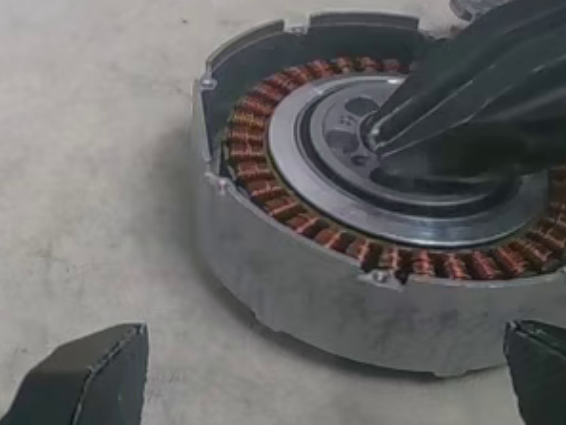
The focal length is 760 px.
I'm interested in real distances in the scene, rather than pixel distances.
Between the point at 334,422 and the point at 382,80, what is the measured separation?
0.083 meters

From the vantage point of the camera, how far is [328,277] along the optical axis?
0.425ft

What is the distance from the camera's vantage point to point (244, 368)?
0.459ft

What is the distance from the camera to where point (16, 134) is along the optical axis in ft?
0.608

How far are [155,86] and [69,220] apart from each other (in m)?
0.059

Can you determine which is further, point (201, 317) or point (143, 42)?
point (143, 42)

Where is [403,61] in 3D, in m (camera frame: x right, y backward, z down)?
(0.030, -0.194, -0.037)

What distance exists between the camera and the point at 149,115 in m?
0.199

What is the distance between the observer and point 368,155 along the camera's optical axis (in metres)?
0.154

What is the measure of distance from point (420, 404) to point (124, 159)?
0.301 feet

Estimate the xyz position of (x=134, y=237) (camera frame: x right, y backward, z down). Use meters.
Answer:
(-0.032, -0.163, 0.006)

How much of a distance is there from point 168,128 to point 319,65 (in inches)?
1.65

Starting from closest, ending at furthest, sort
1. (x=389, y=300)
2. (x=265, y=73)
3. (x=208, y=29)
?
1. (x=389, y=300)
2. (x=265, y=73)
3. (x=208, y=29)

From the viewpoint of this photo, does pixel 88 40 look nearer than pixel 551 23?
No

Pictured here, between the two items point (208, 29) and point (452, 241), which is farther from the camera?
point (208, 29)

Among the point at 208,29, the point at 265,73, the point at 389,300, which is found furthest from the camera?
the point at 208,29

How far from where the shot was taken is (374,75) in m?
0.181

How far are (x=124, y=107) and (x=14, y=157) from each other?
1.34 inches

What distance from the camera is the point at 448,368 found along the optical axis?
0.141 m

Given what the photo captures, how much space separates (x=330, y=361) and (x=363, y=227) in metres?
0.027

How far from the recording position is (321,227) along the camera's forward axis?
14.2 centimetres

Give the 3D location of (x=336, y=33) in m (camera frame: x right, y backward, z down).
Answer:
(0.013, -0.189, -0.043)

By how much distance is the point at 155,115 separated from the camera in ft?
0.654
